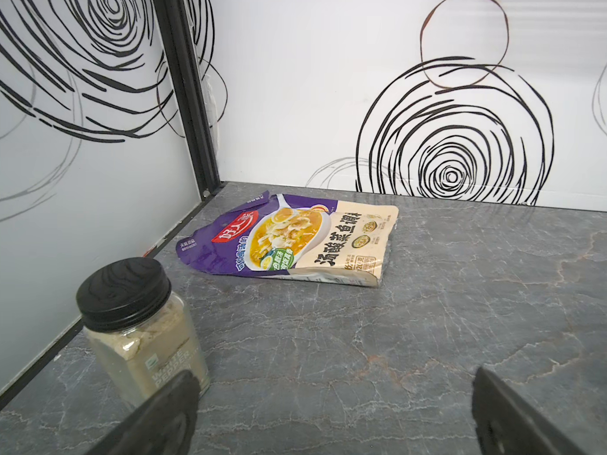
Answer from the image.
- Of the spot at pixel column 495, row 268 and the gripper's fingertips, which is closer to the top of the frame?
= the spot at pixel column 495, row 268
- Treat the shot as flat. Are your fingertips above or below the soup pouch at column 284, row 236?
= below
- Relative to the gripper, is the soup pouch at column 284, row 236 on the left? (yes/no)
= yes
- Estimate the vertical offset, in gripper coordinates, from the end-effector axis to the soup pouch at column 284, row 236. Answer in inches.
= down by 3.7
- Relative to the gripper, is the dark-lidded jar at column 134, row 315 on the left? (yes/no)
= yes
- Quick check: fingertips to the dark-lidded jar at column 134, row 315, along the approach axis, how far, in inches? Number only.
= 2.1
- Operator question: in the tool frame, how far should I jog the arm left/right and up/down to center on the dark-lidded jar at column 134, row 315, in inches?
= left by 4.2, down by 1.1
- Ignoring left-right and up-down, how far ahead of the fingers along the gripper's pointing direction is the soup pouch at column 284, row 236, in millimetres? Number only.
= 238
